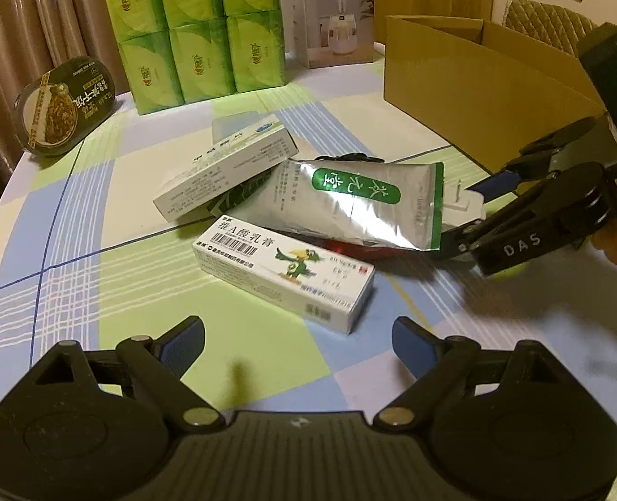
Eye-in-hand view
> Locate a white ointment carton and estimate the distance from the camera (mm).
(283, 273), 211 mm
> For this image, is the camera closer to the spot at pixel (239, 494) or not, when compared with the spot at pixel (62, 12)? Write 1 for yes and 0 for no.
1
